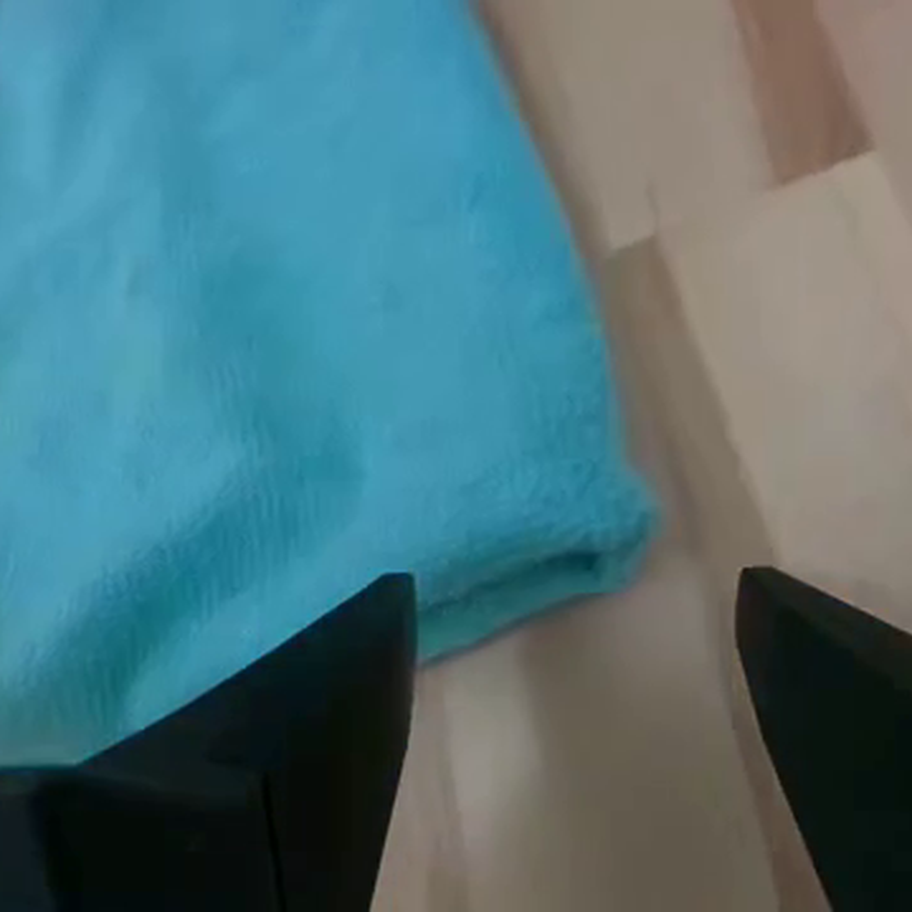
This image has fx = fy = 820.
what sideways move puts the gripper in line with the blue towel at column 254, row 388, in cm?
5.5cm left
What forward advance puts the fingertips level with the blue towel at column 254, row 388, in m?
0.051m
